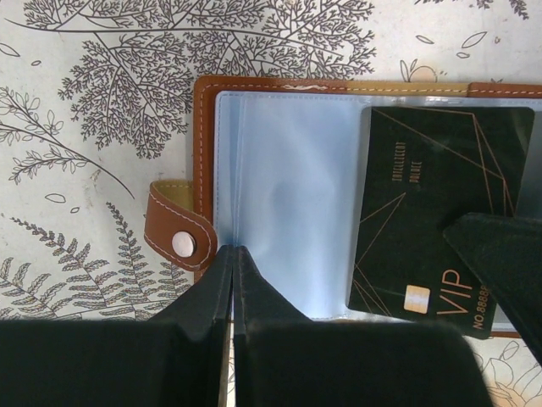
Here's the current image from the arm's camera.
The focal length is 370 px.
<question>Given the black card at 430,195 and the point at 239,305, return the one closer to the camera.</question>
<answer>the point at 239,305</answer>
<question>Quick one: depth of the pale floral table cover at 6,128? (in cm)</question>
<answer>13.8 cm</answer>
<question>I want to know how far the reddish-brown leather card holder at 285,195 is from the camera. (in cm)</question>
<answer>14.8 cm</answer>
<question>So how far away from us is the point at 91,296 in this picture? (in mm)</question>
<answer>158 mm</answer>
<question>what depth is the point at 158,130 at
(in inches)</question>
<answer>5.6 in</answer>
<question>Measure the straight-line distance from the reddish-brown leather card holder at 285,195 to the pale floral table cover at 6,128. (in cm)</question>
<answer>11.6 cm</answer>
